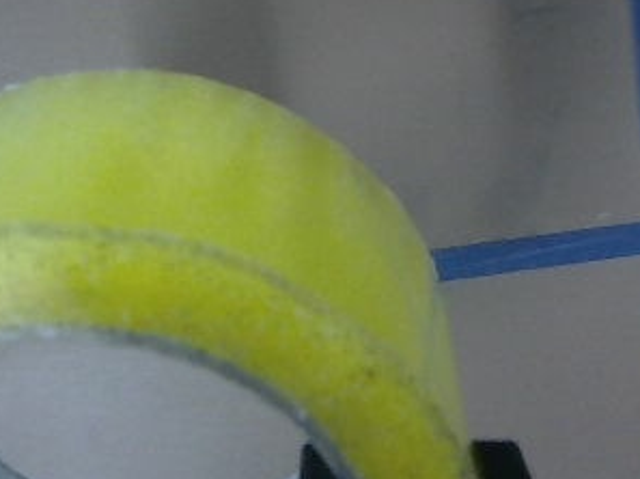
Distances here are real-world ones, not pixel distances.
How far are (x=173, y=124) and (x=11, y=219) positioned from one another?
0.105ft

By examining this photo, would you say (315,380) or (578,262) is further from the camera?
(578,262)

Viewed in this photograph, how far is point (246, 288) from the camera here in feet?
0.399

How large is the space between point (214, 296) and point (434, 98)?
16.7 centimetres

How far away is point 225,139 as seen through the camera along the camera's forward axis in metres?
0.146

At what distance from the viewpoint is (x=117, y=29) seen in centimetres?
26.9

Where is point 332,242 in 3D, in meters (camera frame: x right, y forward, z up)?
(0.002, 0.138, 0.000)

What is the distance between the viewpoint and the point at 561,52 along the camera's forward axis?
27.3cm

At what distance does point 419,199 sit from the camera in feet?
0.933

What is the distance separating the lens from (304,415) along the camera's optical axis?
5.14 inches

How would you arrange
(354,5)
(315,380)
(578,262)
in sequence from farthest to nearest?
(578,262), (354,5), (315,380)

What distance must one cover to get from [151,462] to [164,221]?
0.643 feet

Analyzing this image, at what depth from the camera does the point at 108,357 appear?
29.6cm

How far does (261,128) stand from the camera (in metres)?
0.156

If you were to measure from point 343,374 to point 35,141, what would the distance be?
0.178 feet

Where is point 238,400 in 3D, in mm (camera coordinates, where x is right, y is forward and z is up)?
(-24, 300, -47)

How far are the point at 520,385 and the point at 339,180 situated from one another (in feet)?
0.530

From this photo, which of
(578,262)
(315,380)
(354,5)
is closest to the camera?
(315,380)

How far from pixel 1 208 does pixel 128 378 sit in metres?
0.180

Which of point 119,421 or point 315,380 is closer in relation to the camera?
point 315,380

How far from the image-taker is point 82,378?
11.71 inches

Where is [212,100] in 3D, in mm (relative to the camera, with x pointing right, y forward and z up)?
(-17, 157, 22)
